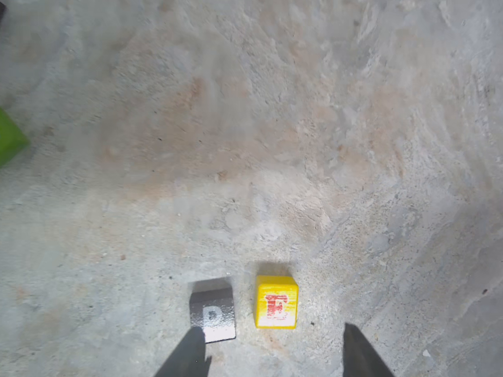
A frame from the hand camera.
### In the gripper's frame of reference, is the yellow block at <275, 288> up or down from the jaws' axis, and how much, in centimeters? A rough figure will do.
8 down

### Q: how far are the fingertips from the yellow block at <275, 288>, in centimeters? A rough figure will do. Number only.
12

